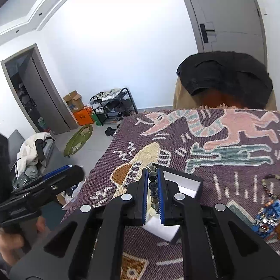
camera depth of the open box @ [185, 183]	21 cm
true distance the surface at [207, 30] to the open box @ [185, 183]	158 cm
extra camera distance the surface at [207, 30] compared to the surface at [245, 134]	64 cm
